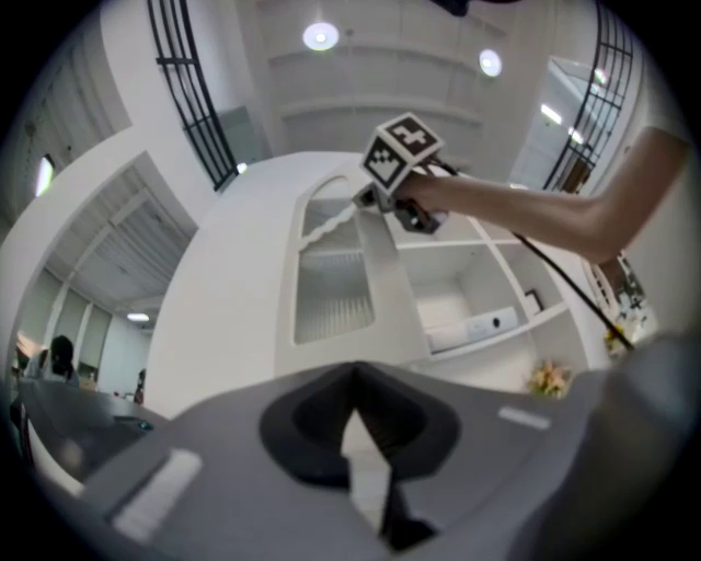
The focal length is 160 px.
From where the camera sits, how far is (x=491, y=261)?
0.485 m

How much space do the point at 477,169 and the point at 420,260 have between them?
6.520 m

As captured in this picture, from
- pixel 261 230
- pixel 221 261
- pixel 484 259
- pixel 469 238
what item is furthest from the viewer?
pixel 261 230

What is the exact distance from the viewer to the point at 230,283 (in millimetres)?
730

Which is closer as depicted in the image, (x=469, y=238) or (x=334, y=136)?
(x=469, y=238)

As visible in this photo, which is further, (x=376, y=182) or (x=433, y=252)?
(x=433, y=252)

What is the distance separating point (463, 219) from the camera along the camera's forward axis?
598mm

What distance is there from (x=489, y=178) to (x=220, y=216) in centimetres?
670.1

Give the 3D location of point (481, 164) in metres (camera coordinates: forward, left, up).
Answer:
(3.938, -4.203, 3.775)

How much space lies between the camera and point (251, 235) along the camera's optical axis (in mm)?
916

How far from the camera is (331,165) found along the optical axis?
1.454 m

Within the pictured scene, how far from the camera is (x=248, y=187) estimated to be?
133.6 cm

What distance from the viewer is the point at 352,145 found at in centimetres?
387.9

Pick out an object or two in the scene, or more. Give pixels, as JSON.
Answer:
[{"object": "door", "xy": [329, 295]}]

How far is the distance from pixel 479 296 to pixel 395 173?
2.028 ft

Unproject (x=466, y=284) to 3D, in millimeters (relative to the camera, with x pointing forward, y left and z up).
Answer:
(635, -489, -19)

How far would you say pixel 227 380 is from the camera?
0.489 meters

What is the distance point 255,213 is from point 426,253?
116.0 cm
